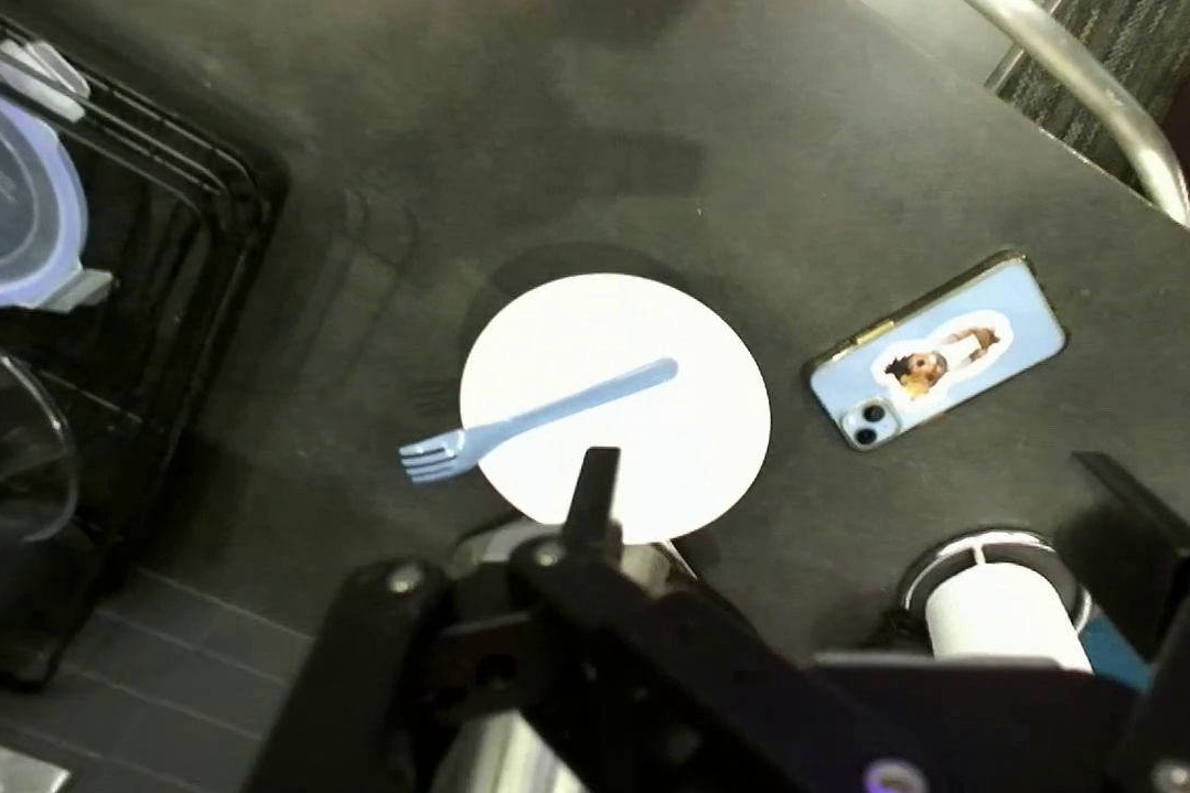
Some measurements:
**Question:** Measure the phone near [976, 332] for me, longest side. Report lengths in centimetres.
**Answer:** 15 cm

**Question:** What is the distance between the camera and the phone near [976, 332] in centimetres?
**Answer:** 52 cm

